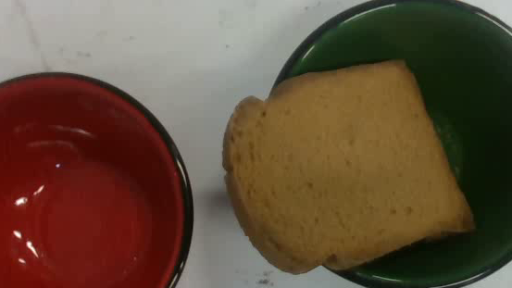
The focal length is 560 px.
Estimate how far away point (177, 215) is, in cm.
29.7
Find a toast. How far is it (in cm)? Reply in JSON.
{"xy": [339, 170], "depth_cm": 27.0}
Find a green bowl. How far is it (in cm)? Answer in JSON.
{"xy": [501, 129], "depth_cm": 31.2}
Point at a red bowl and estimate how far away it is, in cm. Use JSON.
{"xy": [80, 217], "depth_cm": 34.9}
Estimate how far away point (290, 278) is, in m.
0.348
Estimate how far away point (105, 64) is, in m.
0.359
